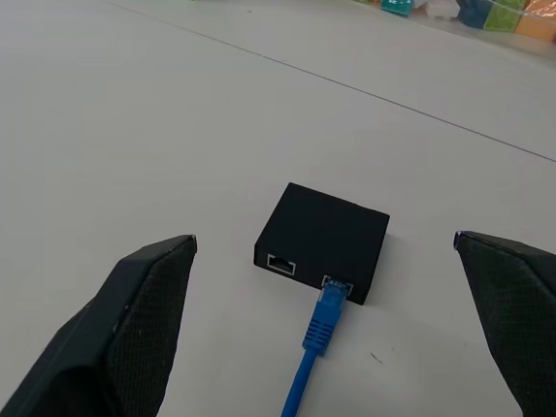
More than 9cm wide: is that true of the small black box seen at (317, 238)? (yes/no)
no
